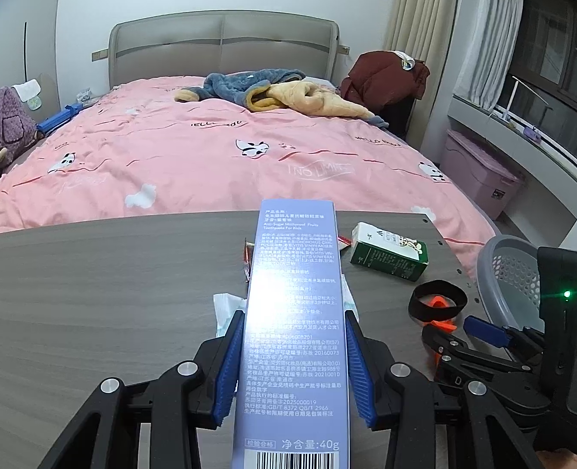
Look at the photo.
Depth estimate for the surface at 265,137, please. Answer in cm. A rough figure will do. Answer in JSON.
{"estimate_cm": 68}

So which is further, the surface at 456,420 or the surface at 501,262? Answer in JSON.
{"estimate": "surface at 501,262"}

Quick one: depth of the surface at 211,152? Answer in cm. A rough figure will do. Answer in JSON.
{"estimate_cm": 57}

Looking at this photo, what's the depth of the surface at 306,42? Answer in cm. A rough figure will do. Answer in JSON.
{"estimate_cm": 177}

